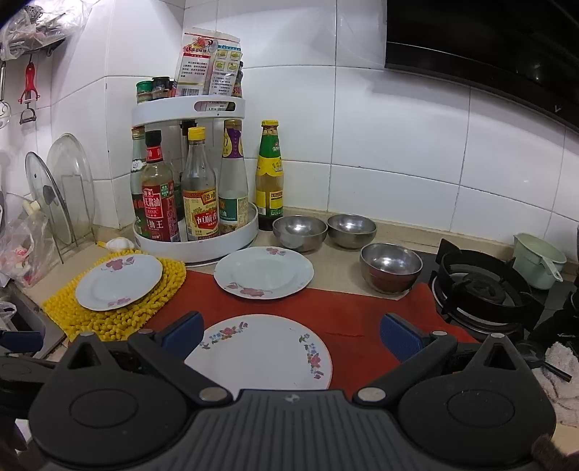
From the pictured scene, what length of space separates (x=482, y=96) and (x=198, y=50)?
1.972 ft

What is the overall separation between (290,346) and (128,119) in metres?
0.590

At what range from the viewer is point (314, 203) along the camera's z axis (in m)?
0.673

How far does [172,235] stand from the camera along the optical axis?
0.475m

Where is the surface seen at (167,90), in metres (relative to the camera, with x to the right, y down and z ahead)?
(-0.255, -0.327, 0.435)

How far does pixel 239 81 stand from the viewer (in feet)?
1.461

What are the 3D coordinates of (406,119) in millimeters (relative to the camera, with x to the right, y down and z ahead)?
(257, -298, 517)

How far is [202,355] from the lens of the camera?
0.956 ft

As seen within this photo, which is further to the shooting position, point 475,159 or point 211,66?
point 475,159

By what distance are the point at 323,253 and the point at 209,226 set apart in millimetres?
237

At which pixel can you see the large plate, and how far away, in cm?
[264, 353], 31.1 cm

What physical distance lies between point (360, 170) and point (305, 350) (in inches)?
17.72

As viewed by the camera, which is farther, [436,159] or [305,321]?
[436,159]

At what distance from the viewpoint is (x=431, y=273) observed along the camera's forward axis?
0.492 meters

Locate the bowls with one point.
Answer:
(299,233)

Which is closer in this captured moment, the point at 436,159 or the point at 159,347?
the point at 159,347

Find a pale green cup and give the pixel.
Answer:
(537, 259)

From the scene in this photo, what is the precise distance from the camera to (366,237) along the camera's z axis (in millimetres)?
541

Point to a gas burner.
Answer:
(484,290)

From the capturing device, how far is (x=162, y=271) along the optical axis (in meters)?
0.429

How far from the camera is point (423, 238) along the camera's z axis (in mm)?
614
